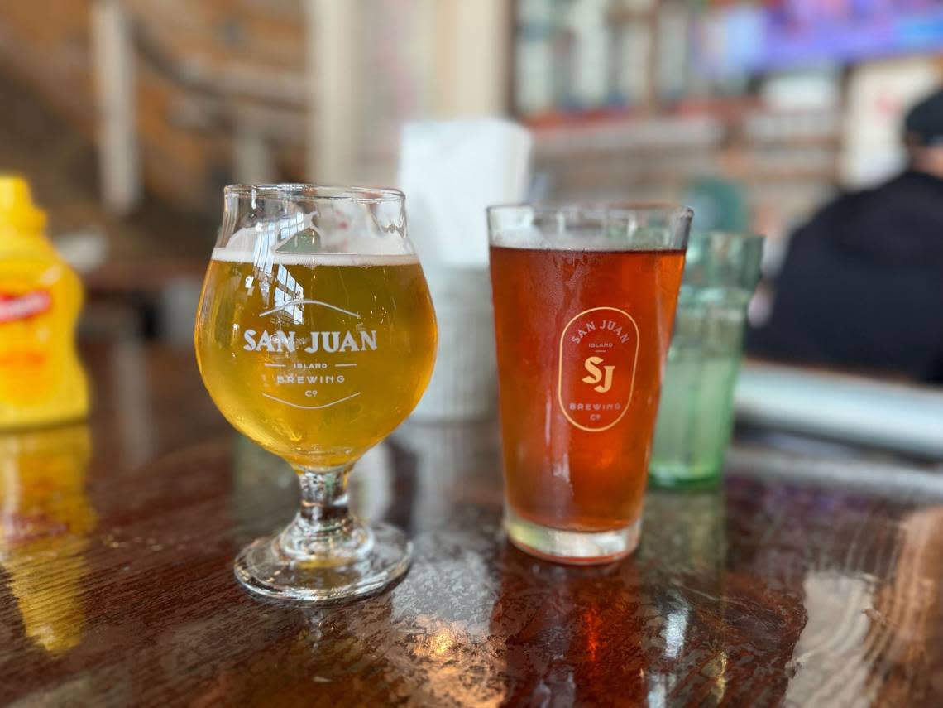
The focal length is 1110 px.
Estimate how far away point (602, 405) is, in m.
0.46
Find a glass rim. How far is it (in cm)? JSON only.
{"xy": [597, 208], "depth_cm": 47.5}
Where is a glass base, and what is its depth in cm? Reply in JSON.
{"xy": [324, 574], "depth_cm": 44.8}
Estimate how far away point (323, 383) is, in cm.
43.6
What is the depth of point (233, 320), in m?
0.44
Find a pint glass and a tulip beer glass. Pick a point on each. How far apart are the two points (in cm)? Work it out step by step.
Pint glass: at (581, 366), depth ≈ 45.6 cm
Tulip beer glass: at (317, 365), depth ≈ 43.5 cm
Gap across the image ≈ 10.6 cm
Depth gap = 45.6 - 43.5 = 2.1 cm
Straight-line distance = √(gap across the image² + depth gap²) = √(10.6² + 2.1²) = 10.8 cm
